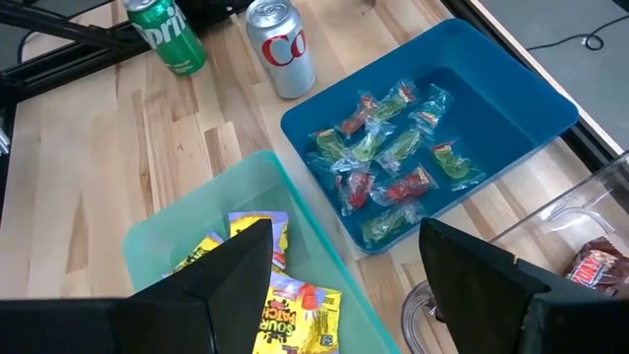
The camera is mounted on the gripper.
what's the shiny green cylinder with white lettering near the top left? a drink can
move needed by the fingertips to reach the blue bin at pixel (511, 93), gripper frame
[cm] 20.9 centimeters right, 1.7 centimeters up and 28.0 centimeters forward.
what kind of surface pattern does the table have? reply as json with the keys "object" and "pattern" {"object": "table", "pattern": "wood grain in joined strips"}
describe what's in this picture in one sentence a black gripper hangs over a wooden table holding two plastic bins of packaged sweets and snacks, a couple of drink cans, and a clear container at the right edge.
